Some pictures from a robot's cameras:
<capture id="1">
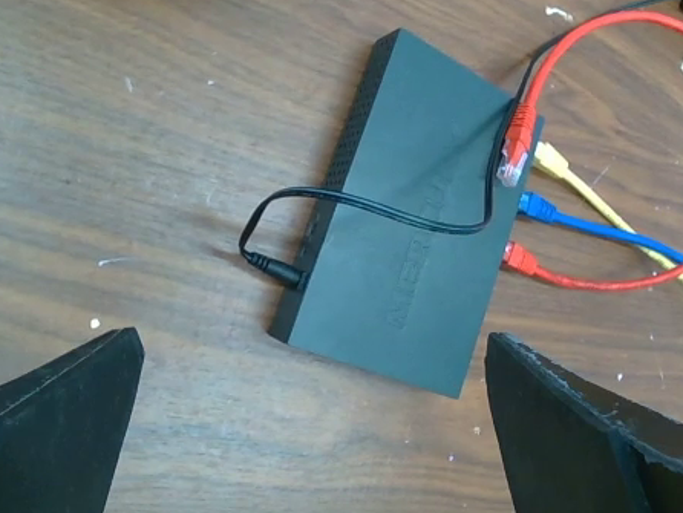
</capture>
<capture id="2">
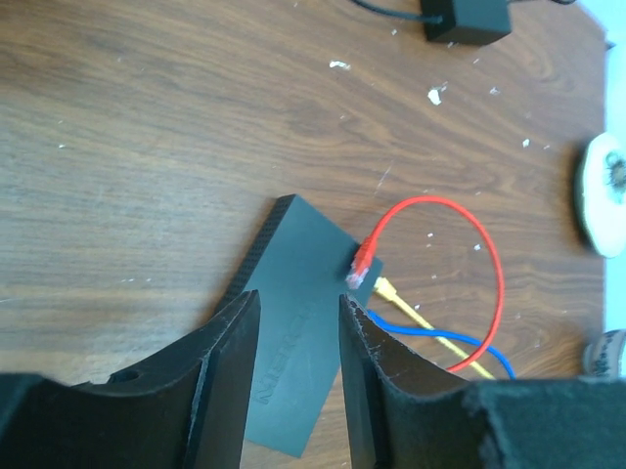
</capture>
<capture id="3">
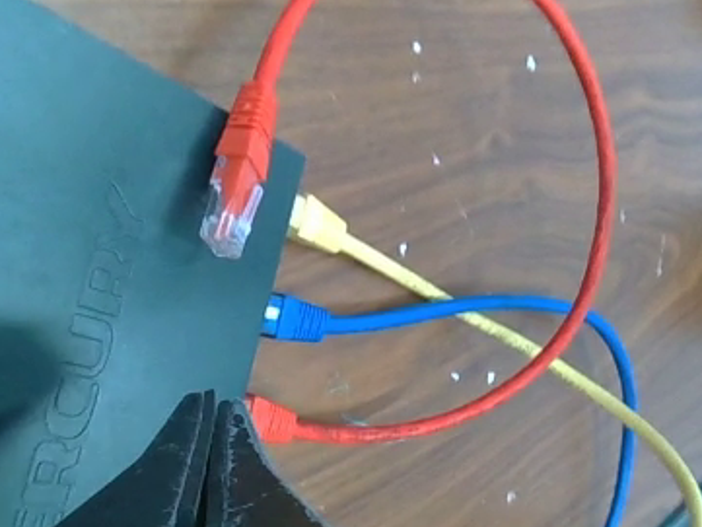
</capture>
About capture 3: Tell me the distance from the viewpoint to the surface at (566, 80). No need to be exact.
37 centimeters

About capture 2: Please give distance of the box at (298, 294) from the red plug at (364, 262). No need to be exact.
6 centimeters

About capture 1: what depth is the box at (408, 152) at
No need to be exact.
29 centimeters

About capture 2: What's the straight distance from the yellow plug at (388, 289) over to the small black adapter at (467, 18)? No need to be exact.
28 centimeters

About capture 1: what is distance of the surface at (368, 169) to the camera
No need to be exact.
28 centimeters

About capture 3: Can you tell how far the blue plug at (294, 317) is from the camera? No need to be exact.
22 centimeters

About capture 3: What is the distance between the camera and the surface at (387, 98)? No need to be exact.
27 centimeters

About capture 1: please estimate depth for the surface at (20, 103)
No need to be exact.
24 centimeters

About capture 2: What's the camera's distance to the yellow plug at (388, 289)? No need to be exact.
33 centimeters

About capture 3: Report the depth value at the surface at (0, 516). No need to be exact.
15 centimeters

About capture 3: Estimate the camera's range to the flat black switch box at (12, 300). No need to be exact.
15 centimeters

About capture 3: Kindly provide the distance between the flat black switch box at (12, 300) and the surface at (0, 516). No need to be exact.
5 centimeters

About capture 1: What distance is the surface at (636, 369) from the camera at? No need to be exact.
40 centimeters

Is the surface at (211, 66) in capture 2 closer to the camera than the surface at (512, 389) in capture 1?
no

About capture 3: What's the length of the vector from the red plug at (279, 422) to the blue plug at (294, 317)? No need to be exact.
3 centimeters

